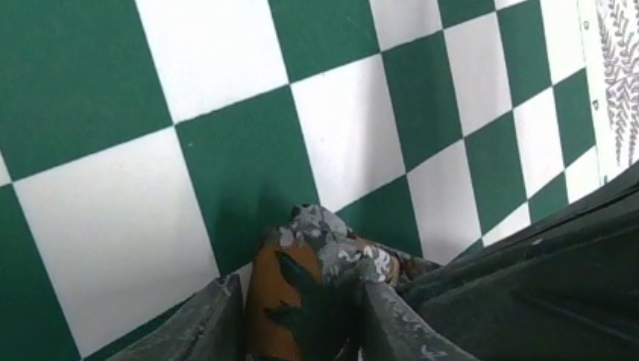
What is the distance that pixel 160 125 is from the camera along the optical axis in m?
0.139

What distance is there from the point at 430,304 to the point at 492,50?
0.113 metres

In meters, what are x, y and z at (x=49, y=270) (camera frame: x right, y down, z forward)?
(-0.051, 0.017, 0.121)

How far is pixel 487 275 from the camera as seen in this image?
16.6 centimetres

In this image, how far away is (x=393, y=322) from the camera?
11.5cm

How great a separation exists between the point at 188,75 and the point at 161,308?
5.2 cm

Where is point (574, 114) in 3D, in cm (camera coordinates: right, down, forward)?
(11.3, -2.9, 29.3)

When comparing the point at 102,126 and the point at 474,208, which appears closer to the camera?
the point at 102,126

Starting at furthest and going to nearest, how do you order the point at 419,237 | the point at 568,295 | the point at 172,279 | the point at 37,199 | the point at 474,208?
the point at 474,208, the point at 419,237, the point at 568,295, the point at 172,279, the point at 37,199

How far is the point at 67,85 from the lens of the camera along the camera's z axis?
125 mm

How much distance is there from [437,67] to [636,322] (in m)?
0.099

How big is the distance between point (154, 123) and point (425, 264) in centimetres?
9.5

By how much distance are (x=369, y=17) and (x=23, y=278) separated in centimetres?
11.9

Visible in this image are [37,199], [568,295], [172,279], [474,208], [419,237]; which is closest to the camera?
[37,199]

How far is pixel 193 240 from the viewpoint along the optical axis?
14.5 cm

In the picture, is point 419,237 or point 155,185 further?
point 419,237

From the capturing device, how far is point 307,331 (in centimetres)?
13.7

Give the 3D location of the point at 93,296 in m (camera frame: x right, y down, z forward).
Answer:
(-0.045, 0.023, 0.128)

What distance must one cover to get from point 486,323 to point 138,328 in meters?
0.087

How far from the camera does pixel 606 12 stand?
326mm

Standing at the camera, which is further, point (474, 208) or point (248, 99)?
point (474, 208)

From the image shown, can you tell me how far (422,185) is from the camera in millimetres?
209

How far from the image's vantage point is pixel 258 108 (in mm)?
160
